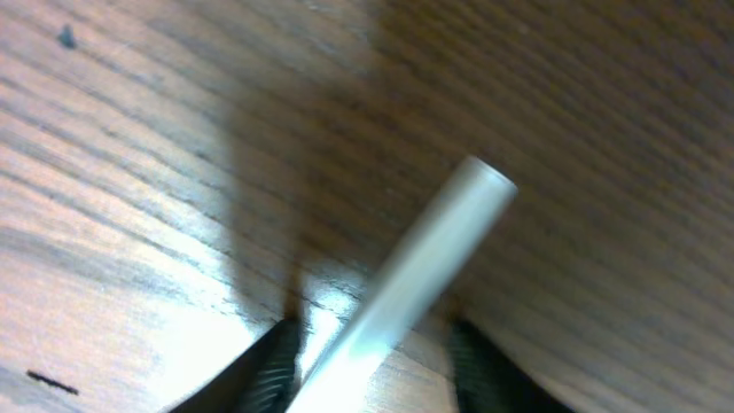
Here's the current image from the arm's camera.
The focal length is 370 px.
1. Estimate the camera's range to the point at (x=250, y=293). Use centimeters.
9.1 cm.
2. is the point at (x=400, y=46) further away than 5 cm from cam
Yes.
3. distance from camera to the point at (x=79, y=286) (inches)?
3.6 in.
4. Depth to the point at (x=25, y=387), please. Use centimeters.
10.2 cm.
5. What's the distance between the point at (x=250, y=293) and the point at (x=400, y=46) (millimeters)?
66 mm.
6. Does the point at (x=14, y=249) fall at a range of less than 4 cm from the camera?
No.
